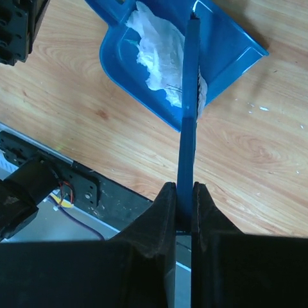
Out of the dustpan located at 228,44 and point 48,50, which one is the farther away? Point 48,50
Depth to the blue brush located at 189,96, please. 123 mm
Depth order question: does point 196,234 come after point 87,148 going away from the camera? No
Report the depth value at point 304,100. 223 mm
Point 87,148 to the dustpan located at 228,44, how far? 260 mm
